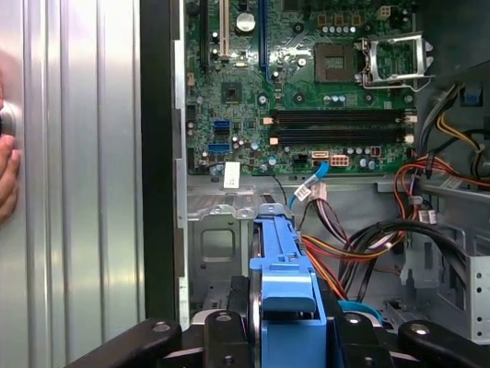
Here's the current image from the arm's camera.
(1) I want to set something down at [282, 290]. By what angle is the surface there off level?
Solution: 81 deg.
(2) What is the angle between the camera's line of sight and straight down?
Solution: 5 deg.
